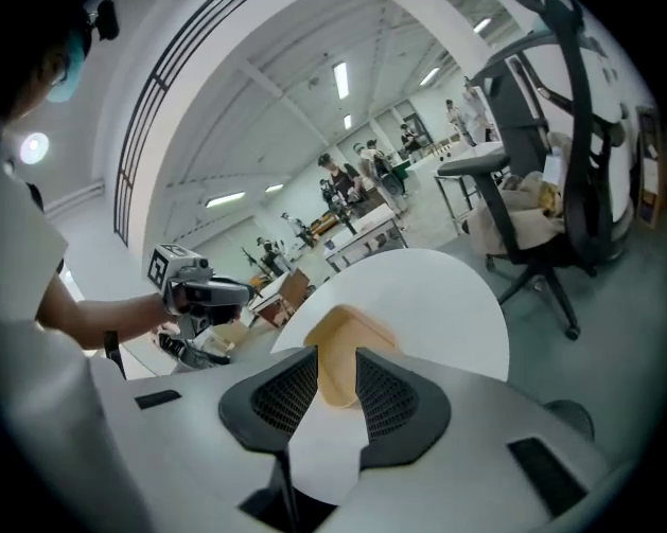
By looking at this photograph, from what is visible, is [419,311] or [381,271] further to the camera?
[381,271]

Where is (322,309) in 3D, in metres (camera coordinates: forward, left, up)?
(0.415, 0.028, -0.116)

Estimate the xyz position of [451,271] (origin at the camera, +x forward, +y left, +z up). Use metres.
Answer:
(0.234, -0.199, -0.008)

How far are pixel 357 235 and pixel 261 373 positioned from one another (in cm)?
129.8

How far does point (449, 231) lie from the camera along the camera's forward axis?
170.0cm

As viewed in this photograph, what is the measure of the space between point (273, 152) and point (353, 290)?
4.205 metres

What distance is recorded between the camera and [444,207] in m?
2.133

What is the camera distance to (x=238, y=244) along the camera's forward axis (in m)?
4.522

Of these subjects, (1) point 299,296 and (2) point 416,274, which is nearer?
(2) point 416,274

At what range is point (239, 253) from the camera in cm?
444.0

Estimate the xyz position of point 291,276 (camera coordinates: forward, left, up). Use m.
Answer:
(2.048, 0.555, -0.125)

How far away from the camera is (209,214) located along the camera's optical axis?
3.404 m

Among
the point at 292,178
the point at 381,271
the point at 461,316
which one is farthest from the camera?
the point at 292,178

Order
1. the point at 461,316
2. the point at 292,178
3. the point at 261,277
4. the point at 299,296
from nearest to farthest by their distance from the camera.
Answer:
1. the point at 461,316
2. the point at 299,296
3. the point at 261,277
4. the point at 292,178

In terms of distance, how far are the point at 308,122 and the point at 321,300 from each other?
3.866m

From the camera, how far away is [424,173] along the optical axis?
2855mm

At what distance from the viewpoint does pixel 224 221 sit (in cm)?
429.6

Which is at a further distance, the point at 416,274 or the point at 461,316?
the point at 416,274

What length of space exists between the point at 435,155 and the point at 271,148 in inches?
140.58

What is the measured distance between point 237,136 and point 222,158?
48.4cm

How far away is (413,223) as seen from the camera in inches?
96.18

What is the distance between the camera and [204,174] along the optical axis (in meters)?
2.070

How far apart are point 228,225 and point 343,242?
4631 mm
